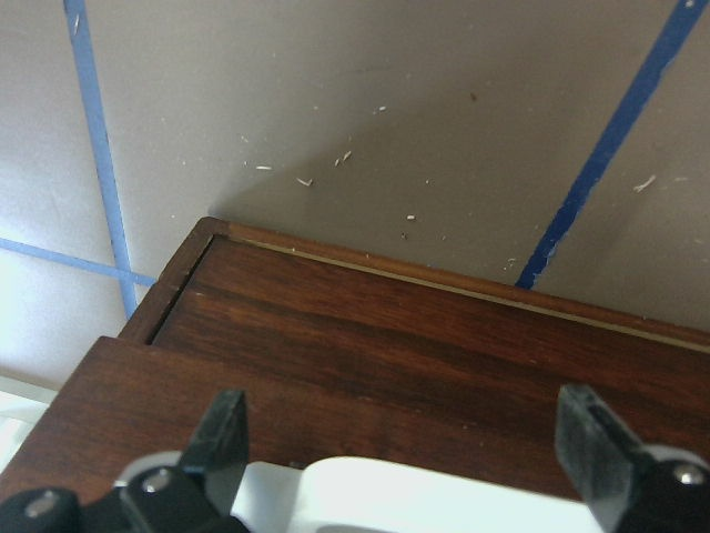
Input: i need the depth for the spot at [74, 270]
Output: ~34.7cm
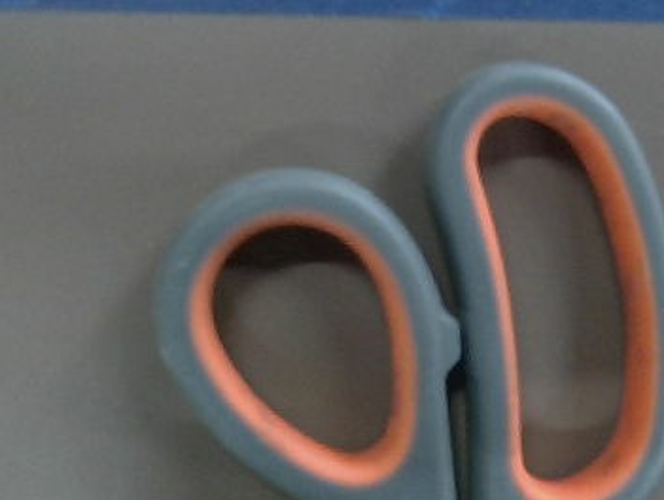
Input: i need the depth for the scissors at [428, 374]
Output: ~13.1cm
